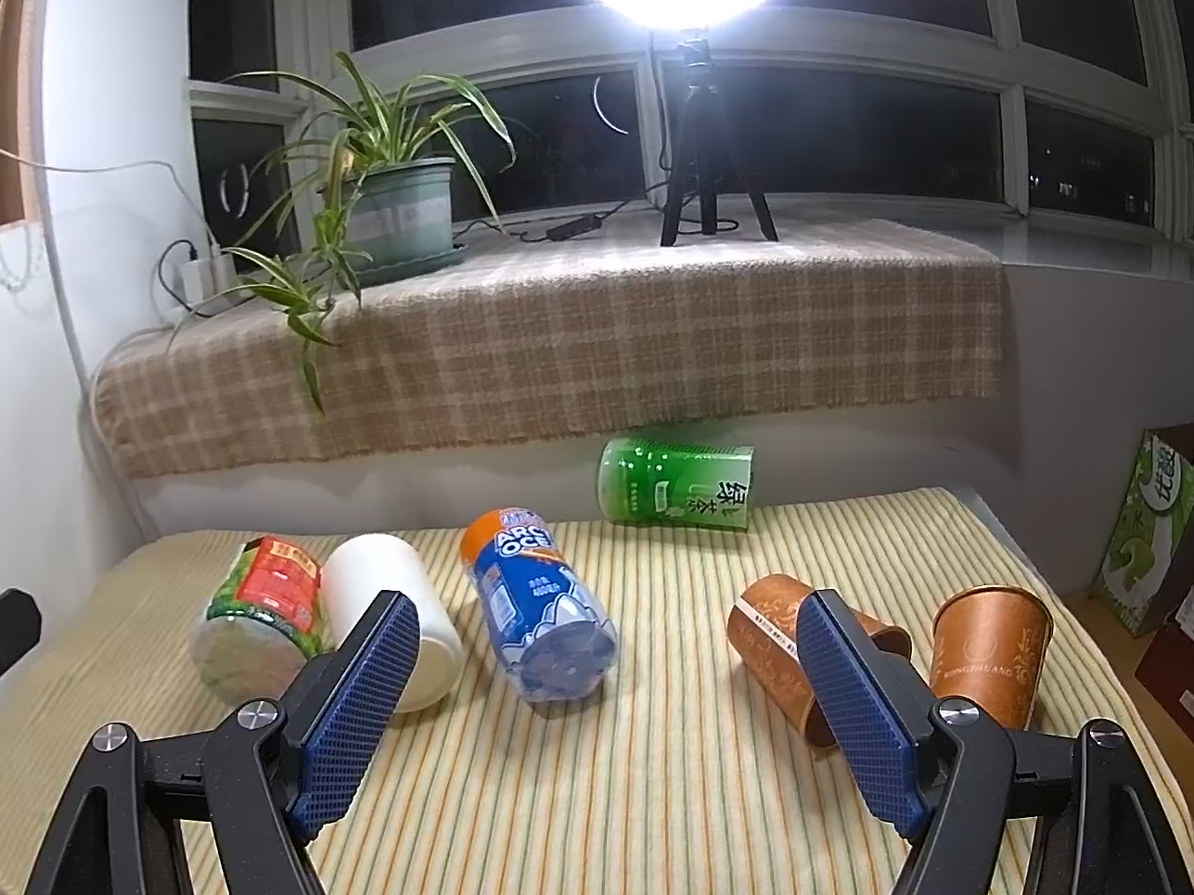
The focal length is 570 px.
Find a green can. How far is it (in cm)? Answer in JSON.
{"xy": [647, 481], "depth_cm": 42.5}
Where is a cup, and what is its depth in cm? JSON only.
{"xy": [992, 636], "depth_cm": 21.8}
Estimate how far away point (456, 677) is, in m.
0.297
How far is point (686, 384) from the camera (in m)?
0.451
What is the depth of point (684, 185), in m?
0.473
